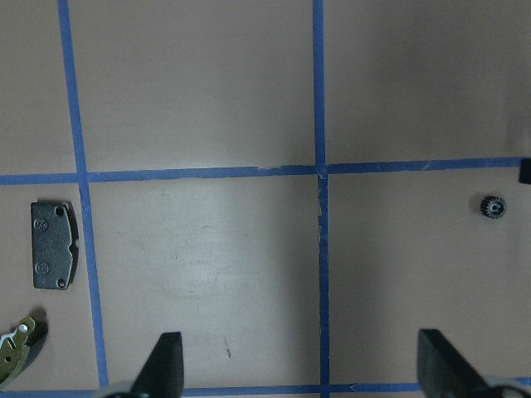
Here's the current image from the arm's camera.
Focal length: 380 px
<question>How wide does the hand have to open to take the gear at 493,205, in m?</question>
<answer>0.025</answer>
